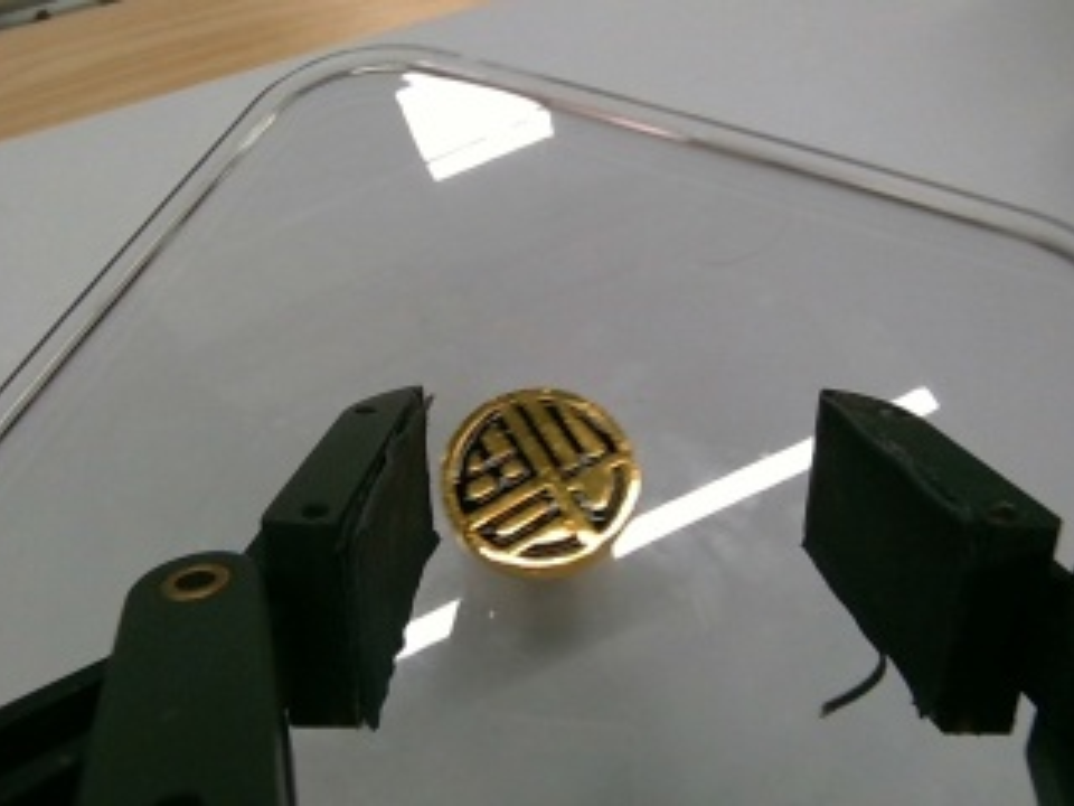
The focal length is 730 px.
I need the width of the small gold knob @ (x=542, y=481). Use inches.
About 1.3 inches.
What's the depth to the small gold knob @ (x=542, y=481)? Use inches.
About 4.9 inches.
